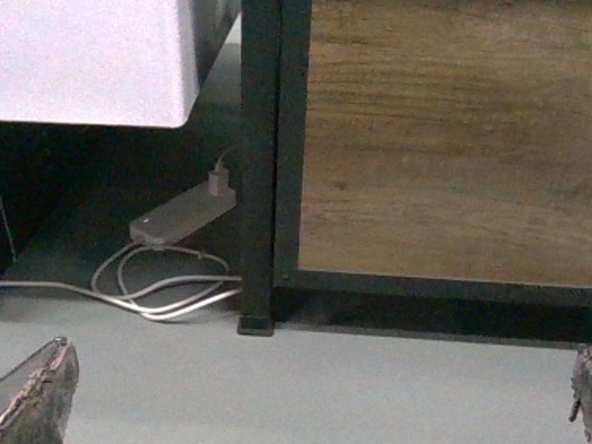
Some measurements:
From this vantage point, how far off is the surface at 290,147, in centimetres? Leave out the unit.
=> 68.6
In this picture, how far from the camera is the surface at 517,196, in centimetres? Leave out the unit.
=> 70.8
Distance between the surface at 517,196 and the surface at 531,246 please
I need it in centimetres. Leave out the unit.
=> 7.3
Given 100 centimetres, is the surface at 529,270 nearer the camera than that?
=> Yep
